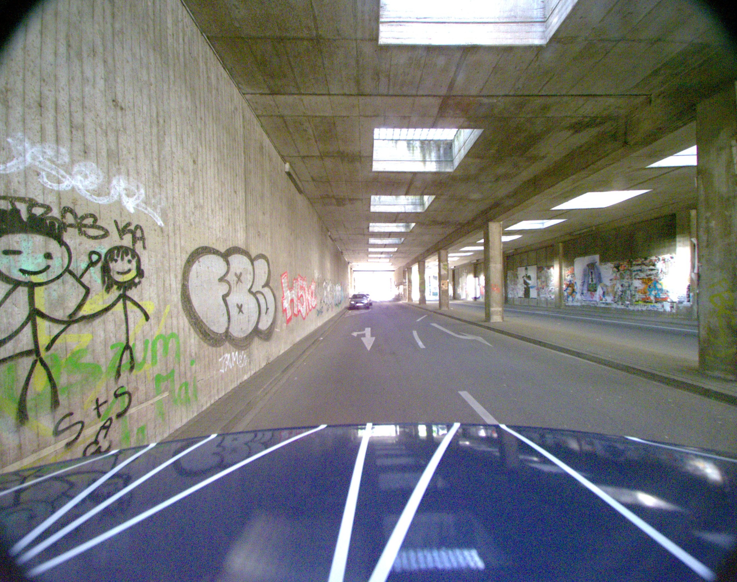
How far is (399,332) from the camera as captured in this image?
10365mm

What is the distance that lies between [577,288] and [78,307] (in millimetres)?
21164

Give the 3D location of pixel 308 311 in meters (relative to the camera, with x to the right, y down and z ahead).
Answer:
(-2.22, 0.63, 9.41)

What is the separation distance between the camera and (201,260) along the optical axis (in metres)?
3.33

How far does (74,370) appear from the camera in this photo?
188cm

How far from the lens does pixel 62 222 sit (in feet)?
5.97

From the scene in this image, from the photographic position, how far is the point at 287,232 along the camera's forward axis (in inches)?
275

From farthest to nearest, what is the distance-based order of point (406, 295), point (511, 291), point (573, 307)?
1. point (406, 295)
2. point (511, 291)
3. point (573, 307)

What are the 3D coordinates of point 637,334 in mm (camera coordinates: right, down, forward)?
(8798, 1341, 8511)

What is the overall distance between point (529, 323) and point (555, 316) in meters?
4.57

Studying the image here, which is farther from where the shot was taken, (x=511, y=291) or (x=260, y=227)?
(x=511, y=291)

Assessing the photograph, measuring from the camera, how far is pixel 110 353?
216cm

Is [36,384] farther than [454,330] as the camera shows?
No

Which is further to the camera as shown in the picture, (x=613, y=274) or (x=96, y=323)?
(x=613, y=274)

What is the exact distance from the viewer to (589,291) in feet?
51.1

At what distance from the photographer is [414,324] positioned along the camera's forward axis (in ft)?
41.0

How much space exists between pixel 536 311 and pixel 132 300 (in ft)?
68.0

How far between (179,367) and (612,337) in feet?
36.2

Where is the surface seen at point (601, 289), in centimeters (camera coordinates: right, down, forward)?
(1321, -24, 1475)

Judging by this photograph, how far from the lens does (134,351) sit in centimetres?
236

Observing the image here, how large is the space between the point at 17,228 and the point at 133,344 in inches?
45.2

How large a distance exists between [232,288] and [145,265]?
63.3 inches

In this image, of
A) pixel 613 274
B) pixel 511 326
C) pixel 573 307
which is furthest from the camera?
pixel 573 307
